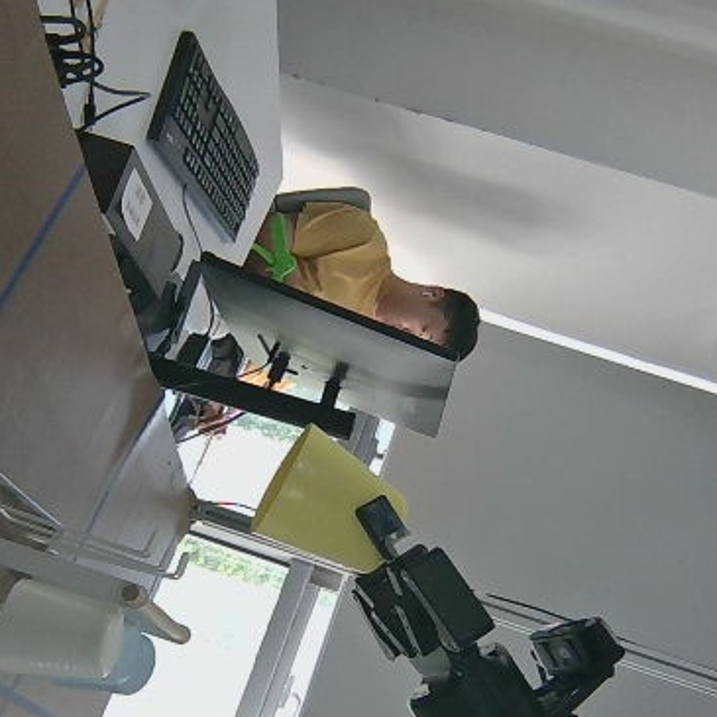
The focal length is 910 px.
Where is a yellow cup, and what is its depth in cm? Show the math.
Position in the image: (319, 488)
Opposite edges: (309, 553), (360, 462)
Size in pixels = √((360 - 309)² + (553 - 462)²) = 104 px
Actual size ≈ 6.9 cm
Distance from the camera = focal length × actual size / size in pixels = 910 × 6.9 / 104 = 60.4 cm
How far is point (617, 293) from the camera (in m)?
2.663
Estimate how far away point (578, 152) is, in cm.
224.6
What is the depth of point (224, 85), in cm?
131.9
